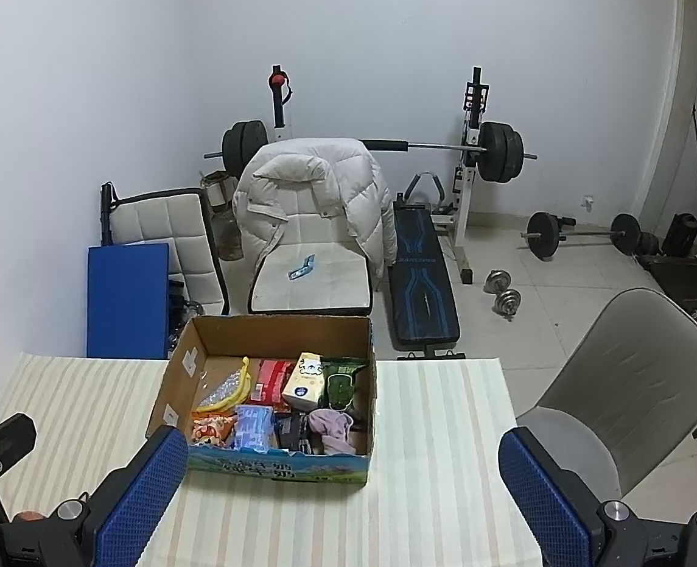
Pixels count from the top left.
<question>What's the z-distance of the point at (479, 430) from the camera (centimeters)?</question>
<answer>about 59 cm</answer>
<question>Give the range difference of the point at (448, 307) relative to the point at (60, 131). I need it in centimeters.</question>
<answer>about 86 cm</answer>
<question>Depth of the point at (283, 465) from the viewer (centimeters)?</question>
<answer>about 48 cm</answer>
<question>What's the depth of the point at (394, 337) in this frame (centimeters)?</question>
<answer>about 171 cm</answer>
